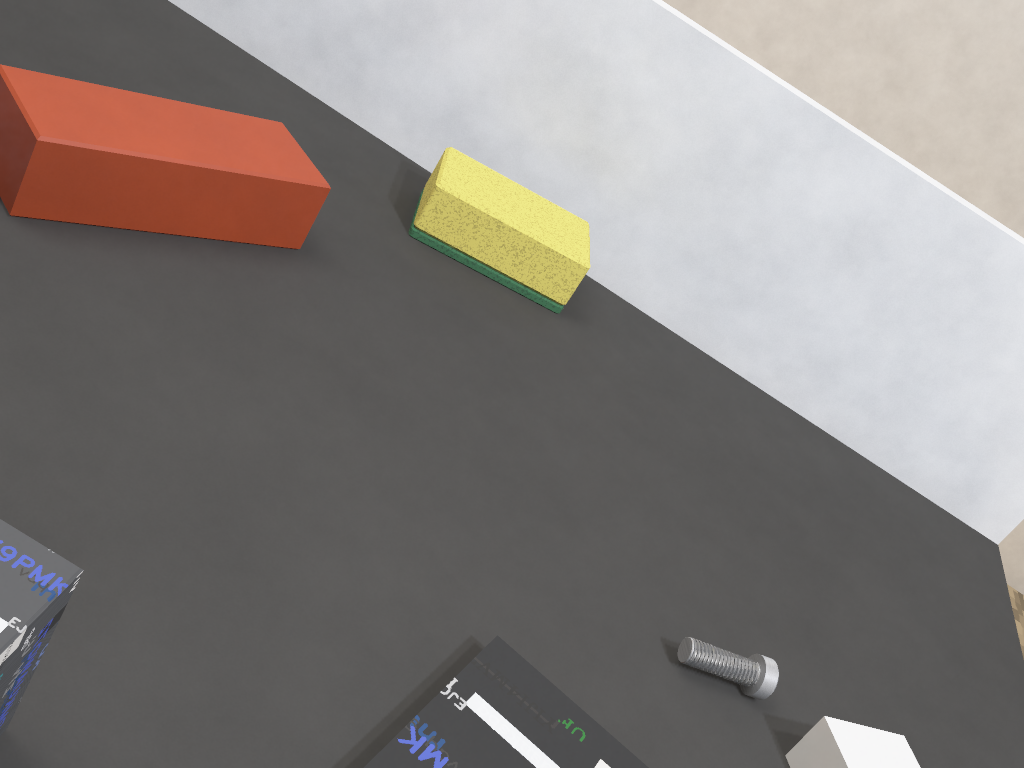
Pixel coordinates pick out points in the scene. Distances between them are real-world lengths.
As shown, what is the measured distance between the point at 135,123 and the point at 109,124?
0.62 inches

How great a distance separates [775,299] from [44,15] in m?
0.490

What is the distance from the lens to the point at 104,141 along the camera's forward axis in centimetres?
52.6

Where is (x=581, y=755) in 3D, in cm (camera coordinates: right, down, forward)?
(2.5, 13.2, 42.3)

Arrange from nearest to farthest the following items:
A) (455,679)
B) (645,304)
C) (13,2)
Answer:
(455,679), (13,2), (645,304)

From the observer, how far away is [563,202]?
82.0cm

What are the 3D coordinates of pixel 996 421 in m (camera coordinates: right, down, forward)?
(0.326, 0.025, 0.805)

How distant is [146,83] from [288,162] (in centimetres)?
14.5

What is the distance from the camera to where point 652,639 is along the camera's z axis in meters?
0.521

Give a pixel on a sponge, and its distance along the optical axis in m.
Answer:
(502, 230), 0.707 m

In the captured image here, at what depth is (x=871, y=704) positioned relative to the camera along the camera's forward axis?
571mm

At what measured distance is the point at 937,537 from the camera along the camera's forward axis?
0.767 m

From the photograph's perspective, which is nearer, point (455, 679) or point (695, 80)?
point (455, 679)

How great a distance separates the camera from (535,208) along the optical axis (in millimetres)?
743

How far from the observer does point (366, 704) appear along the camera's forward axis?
407mm

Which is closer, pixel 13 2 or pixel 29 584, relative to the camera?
pixel 29 584

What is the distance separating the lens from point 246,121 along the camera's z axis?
2.025ft

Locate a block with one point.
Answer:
(151, 164)

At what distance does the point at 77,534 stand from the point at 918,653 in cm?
44.0
